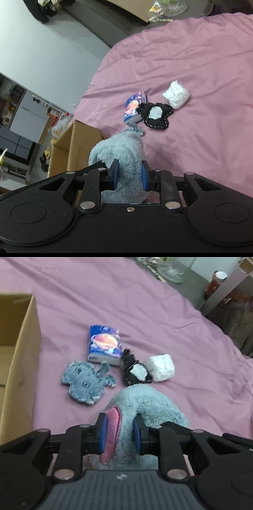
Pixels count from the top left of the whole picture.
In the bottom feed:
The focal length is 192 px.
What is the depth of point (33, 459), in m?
0.066
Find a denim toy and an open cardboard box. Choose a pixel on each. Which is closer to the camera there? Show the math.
Denim toy: at (85, 382), depth ≈ 24.3 cm
Open cardboard box: at (25, 365), depth ≈ 17.4 cm
Depths: 17.4 < 24.3
Closer to the camera: open cardboard box
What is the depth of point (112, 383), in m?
0.262
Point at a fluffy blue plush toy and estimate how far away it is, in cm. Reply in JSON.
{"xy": [146, 404], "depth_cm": 14.4}
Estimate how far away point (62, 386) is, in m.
0.246
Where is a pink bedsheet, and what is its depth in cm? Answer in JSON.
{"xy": [188, 344], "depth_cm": 39.7}
